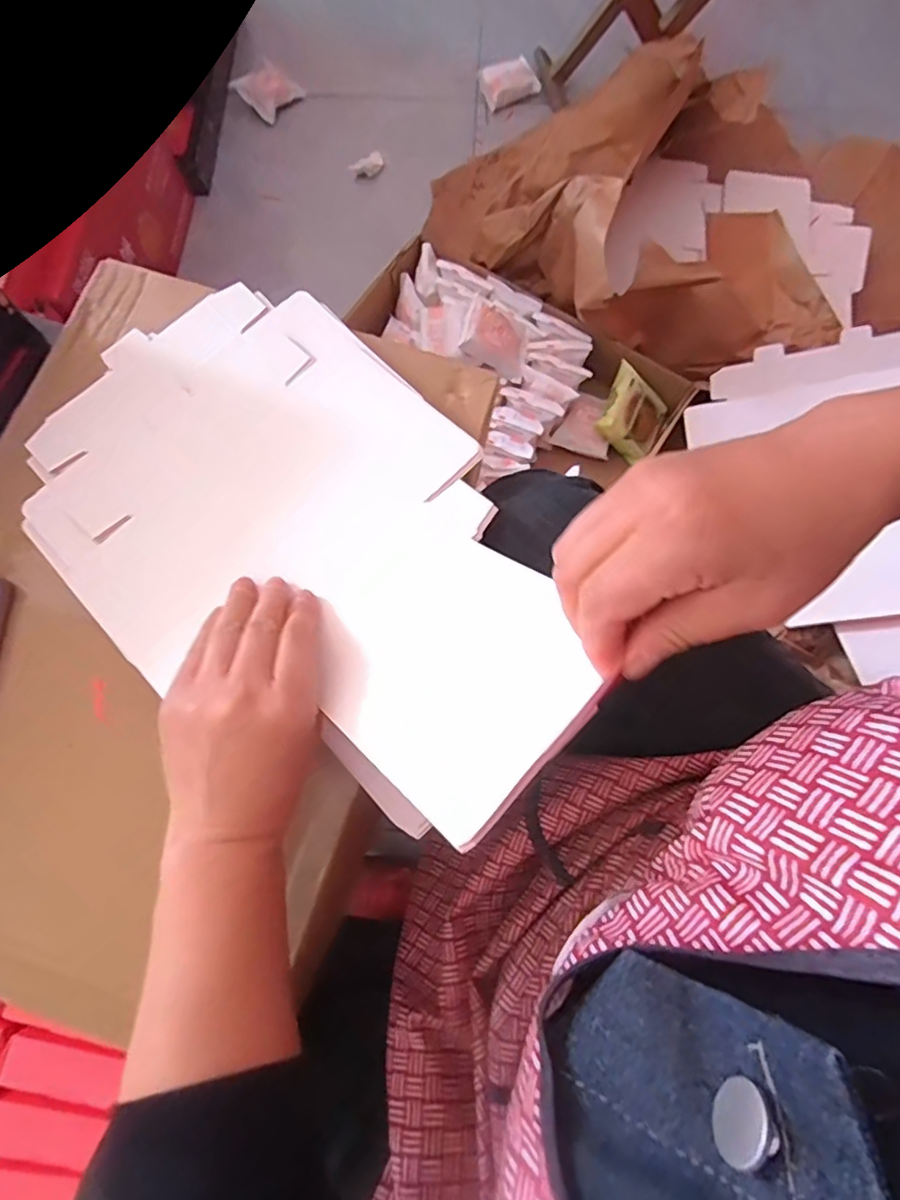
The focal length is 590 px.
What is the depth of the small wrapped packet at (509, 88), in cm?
102.4
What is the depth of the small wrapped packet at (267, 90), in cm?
102.4
